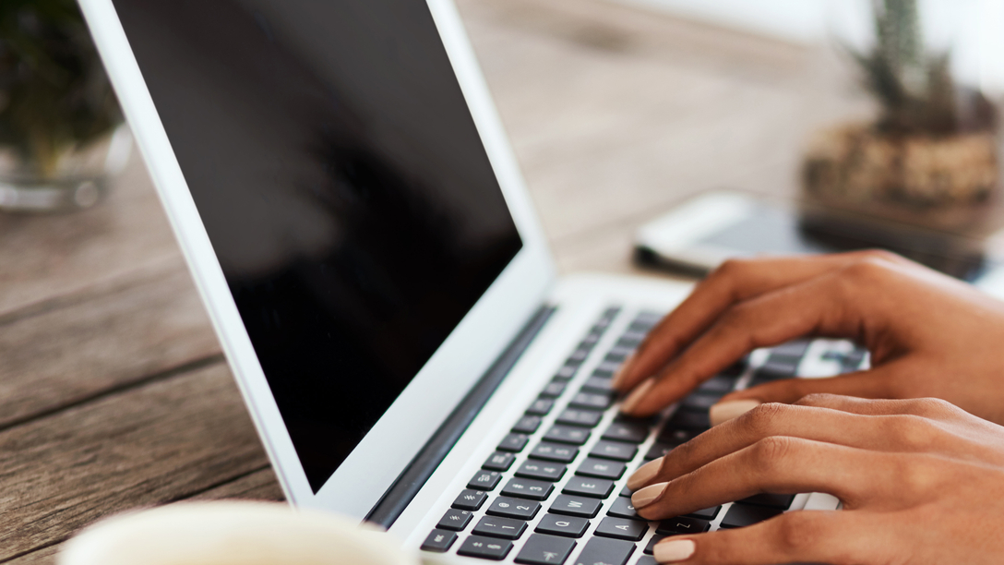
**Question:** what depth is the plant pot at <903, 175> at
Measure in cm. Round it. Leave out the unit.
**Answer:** 90

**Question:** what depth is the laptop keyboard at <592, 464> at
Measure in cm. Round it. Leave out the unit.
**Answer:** 64

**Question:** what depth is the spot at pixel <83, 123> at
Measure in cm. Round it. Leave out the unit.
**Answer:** 83

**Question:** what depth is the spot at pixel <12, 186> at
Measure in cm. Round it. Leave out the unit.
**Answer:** 85

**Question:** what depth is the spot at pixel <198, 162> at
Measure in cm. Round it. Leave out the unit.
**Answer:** 57

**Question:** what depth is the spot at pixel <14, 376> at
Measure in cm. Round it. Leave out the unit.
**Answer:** 72

